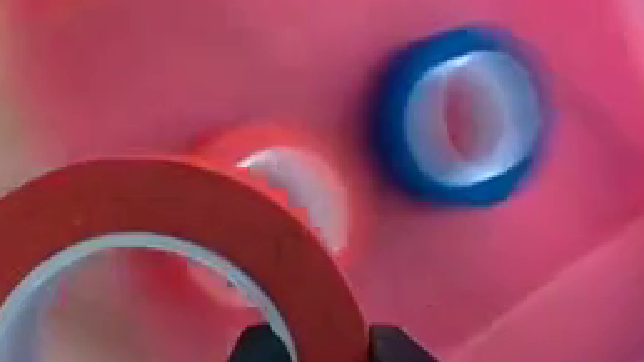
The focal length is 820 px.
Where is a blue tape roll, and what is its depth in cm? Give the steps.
Pixel: (470, 63)
Opposite edges: (461, 28), (461, 203)
Apparent span = 203 − 28 = 175 px
Physical span ≈ 5.8 cm
Distance from the camera = focal length × physical span / apparent span = 820 × 5.8 / 175 = 27.2 cm
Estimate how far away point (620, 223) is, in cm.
33.0
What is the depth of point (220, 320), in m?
0.259
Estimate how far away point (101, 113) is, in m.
0.252
